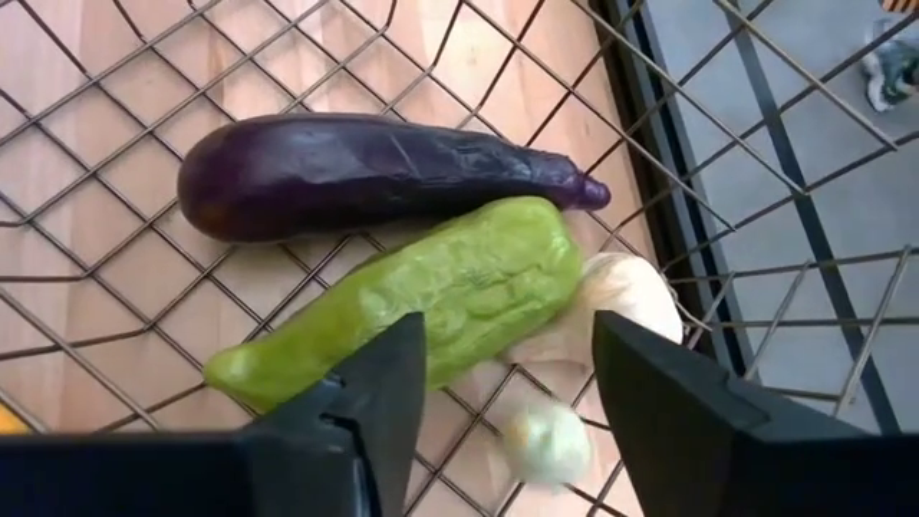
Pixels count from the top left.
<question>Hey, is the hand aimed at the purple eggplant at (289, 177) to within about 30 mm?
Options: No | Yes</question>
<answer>No</answer>
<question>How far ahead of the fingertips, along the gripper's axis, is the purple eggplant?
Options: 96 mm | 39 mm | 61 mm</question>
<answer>61 mm</answer>
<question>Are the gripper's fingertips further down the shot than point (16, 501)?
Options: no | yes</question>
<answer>no</answer>
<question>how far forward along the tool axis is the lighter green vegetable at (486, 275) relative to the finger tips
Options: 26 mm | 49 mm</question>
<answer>49 mm</answer>
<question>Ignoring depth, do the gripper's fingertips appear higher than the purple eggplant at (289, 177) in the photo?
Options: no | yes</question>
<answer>no</answer>
